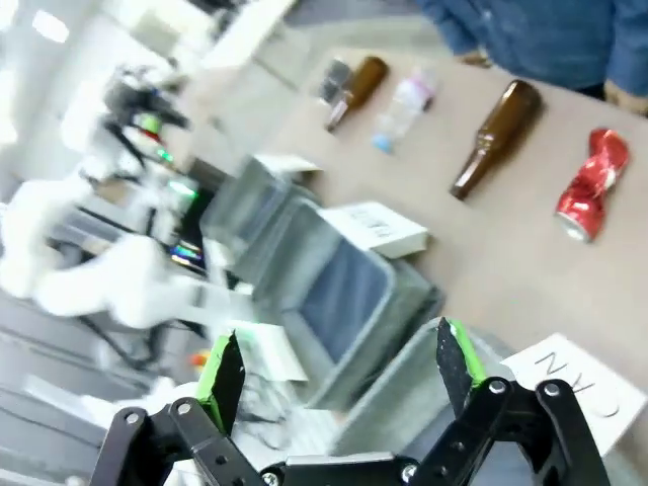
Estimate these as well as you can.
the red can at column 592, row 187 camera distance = 0.31 m
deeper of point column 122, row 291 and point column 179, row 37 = Point column 179, row 37
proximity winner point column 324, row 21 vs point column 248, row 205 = Point column 248, row 205
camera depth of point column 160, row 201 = 1.66 m
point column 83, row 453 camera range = 1.74 m
